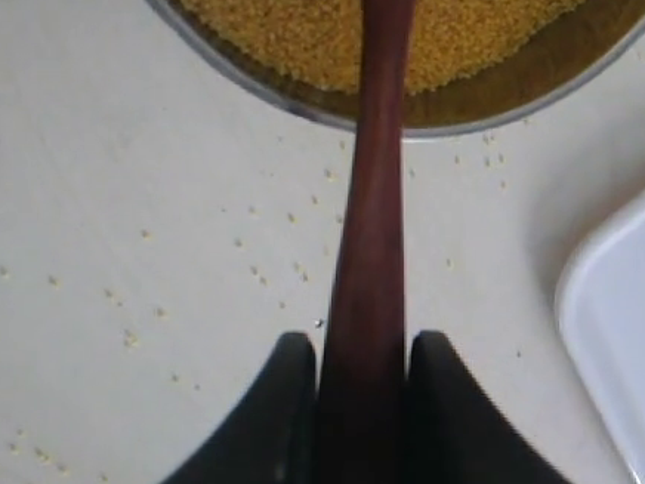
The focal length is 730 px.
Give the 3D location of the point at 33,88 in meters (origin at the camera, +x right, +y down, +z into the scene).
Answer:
(-0.070, -0.038, 0.182)

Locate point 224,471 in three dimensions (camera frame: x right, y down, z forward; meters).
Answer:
(-0.010, 0.024, 0.080)

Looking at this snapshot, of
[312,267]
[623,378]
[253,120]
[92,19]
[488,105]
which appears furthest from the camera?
[623,378]

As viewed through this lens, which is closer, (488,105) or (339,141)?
(488,105)

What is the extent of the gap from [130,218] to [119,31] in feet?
0.166

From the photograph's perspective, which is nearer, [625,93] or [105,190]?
[105,190]

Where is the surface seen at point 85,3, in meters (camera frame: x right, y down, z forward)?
(-0.057, -0.058, 0.178)

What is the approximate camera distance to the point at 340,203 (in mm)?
225

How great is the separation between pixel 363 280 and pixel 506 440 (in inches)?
1.22

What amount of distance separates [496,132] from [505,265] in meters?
0.051

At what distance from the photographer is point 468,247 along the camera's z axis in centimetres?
24.9

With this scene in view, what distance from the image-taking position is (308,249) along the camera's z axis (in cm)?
22.7

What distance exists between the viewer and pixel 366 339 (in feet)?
0.342

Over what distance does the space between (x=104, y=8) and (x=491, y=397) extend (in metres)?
0.195

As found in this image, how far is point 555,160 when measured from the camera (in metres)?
0.248

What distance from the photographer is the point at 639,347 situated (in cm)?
29.8

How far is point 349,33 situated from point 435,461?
0.099 metres

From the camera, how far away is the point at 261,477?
0.078 meters

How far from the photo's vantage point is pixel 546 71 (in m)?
0.163

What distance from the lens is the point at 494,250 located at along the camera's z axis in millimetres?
254

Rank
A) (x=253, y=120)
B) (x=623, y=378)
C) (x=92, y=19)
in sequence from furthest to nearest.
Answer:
(x=623, y=378)
(x=253, y=120)
(x=92, y=19)

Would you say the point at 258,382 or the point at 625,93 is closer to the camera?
the point at 258,382
